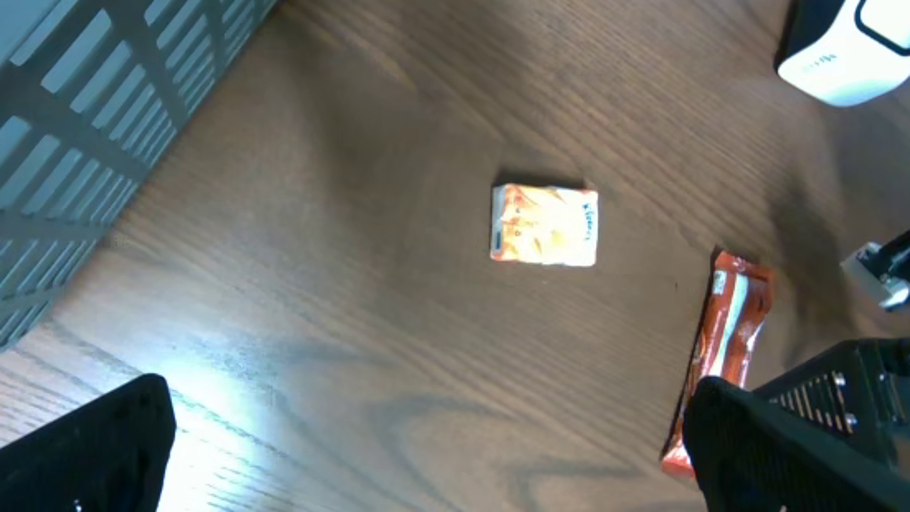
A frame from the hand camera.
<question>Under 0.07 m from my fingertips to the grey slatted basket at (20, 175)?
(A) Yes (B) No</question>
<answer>B</answer>
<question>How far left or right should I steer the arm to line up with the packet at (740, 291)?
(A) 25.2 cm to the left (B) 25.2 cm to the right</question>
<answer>B</answer>
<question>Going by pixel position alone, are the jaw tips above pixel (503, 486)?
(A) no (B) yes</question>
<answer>B</answer>
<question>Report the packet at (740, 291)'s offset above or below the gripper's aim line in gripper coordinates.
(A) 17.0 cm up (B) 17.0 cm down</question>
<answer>B</answer>
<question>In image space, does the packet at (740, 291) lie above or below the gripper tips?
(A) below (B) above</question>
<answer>B</answer>
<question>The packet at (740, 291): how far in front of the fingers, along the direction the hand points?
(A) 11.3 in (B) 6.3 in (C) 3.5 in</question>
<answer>A</answer>
